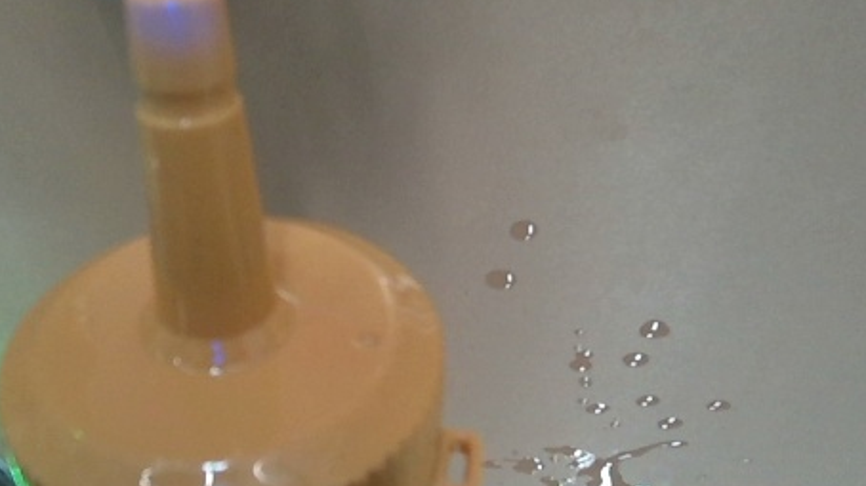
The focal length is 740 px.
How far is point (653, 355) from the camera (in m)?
0.344
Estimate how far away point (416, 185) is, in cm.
29.1
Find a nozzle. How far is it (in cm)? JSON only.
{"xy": [191, 147], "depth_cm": 8.0}
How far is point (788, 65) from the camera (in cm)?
23.2
